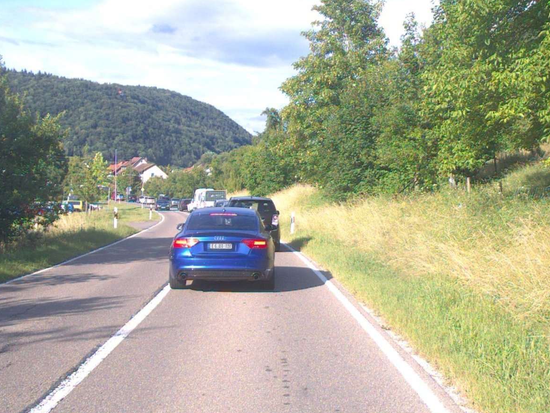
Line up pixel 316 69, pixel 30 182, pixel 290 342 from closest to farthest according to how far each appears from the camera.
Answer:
pixel 290 342 → pixel 30 182 → pixel 316 69

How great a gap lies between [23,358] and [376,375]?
11.0 ft

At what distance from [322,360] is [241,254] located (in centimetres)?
496

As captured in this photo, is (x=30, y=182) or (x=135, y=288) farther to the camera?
(x=30, y=182)

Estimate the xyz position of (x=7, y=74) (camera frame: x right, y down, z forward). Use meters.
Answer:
(-7.86, -3.71, 22.76)

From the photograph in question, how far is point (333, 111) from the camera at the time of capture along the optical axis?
137 feet

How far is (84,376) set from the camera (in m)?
6.71

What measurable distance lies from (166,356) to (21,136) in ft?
56.4

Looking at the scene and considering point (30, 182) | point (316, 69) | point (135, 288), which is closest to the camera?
point (135, 288)

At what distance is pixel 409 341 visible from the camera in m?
8.70

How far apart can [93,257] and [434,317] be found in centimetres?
1253

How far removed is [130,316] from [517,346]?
5.05 meters

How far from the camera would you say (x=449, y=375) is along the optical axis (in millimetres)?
6862

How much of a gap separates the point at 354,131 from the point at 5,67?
70.4 feet

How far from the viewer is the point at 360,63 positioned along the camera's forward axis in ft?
156

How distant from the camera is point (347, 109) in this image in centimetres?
4295

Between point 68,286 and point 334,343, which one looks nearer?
point 334,343

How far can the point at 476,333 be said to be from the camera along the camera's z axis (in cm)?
839

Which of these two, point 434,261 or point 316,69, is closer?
point 434,261

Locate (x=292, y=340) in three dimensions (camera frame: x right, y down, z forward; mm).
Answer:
(201, 1423, 8517)

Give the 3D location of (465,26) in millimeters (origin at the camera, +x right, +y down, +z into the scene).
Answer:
(4376, -3944, 17232)

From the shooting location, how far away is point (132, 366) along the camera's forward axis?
7148 mm

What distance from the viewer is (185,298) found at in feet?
39.9
